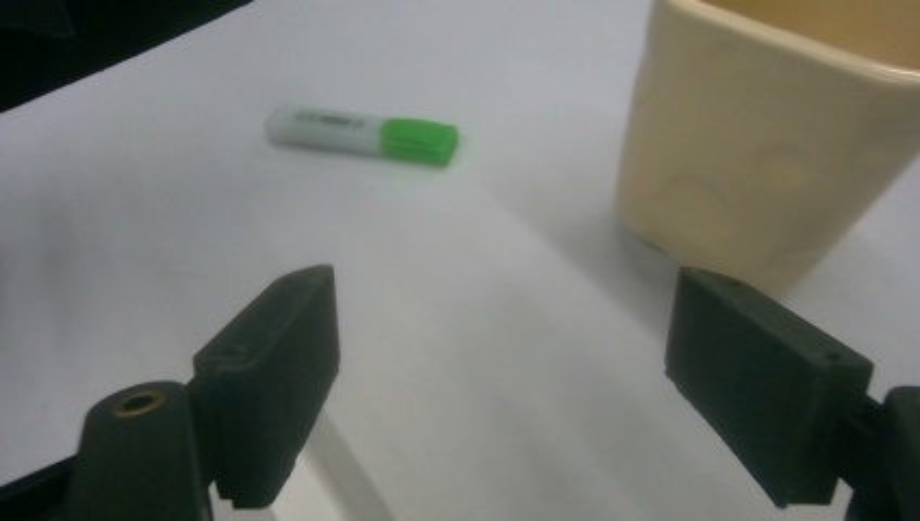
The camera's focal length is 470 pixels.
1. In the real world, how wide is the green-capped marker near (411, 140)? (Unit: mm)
22 mm.
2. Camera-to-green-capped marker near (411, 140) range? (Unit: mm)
265 mm.
